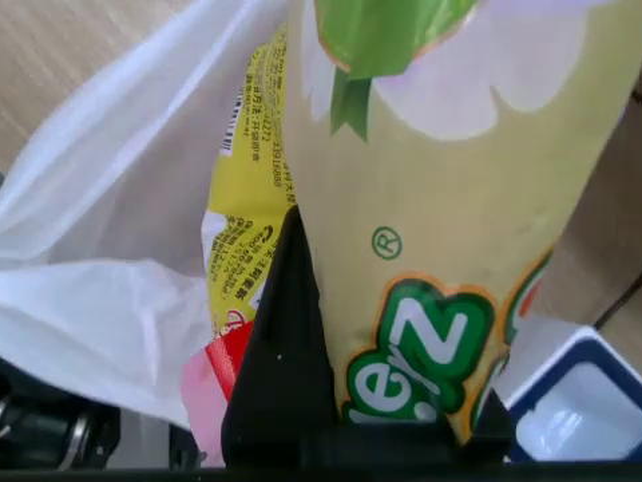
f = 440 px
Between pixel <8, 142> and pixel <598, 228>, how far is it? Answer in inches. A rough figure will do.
17 inches

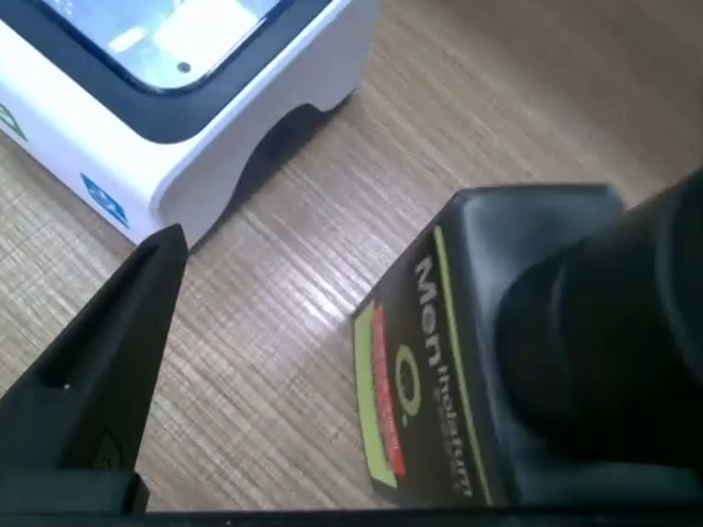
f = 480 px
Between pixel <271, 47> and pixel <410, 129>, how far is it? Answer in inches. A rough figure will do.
3 inches

